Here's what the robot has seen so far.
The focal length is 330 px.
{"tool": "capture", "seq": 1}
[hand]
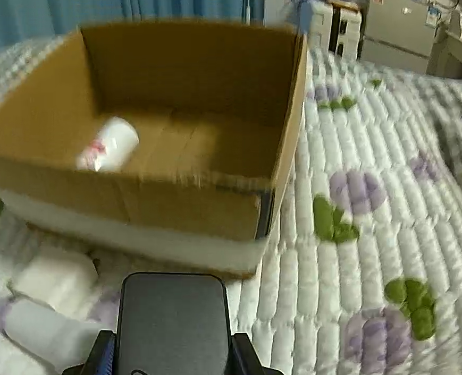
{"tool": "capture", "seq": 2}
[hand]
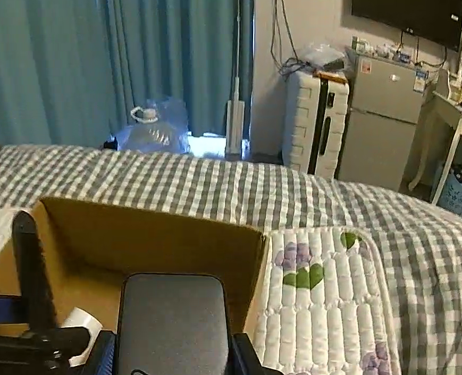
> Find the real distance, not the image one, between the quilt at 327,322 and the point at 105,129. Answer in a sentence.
From the quilt at 327,322 to the point at 105,129 it is 2.019 metres.
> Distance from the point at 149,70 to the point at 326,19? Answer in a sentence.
The estimated distance from the point at 149,70 to the point at 326,19 is 1.157 metres.
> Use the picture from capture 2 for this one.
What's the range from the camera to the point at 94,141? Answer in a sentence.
The picture puts the point at 94,141 at a depth of 1.865 metres.
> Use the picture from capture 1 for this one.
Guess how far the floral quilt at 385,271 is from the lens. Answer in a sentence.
The depth of the floral quilt at 385,271 is 0.193 metres.
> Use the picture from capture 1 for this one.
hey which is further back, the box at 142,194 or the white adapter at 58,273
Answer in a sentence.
Comparing the white adapter at 58,273 and the box at 142,194, the more distant object is the white adapter.
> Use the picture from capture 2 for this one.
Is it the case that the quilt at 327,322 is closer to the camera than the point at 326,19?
yes
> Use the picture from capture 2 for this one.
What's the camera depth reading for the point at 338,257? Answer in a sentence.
The distance between the lens and the point at 338,257 is 0.330 metres.
